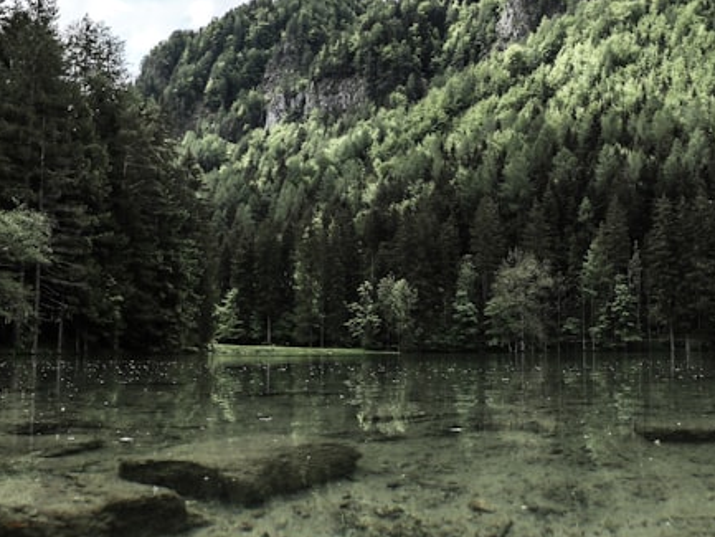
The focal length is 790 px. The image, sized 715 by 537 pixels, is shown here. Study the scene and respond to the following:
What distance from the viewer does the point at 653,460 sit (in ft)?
31.0

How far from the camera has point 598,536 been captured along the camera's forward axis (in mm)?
6047

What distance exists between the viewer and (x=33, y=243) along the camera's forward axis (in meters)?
35.7

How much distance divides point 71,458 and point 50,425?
3.51 meters

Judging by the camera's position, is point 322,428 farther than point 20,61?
No

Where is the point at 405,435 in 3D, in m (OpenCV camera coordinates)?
(0.79, 2.59, 12.29)

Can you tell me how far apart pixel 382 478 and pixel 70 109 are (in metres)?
38.7

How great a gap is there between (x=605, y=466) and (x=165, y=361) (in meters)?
37.5

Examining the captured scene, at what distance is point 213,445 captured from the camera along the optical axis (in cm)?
929

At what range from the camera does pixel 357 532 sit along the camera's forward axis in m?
6.34

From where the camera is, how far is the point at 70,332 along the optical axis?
47218 millimetres

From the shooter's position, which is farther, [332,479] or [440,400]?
[440,400]

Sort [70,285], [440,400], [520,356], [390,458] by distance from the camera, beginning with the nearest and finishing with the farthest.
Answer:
[390,458] → [440,400] → [70,285] → [520,356]

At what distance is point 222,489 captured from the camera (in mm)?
7614

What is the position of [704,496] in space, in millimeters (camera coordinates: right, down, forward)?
(3344, 2193, 7273)

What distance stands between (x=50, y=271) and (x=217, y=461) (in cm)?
3598

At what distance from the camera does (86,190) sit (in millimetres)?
43076

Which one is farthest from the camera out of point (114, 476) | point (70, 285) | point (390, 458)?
point (70, 285)

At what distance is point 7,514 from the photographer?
19.5 feet

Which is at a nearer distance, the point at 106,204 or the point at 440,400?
the point at 440,400

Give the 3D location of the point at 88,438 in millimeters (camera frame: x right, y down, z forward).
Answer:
(-3623, 2336, 11422)

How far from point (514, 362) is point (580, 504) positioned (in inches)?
2060

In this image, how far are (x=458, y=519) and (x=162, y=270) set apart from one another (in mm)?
43822
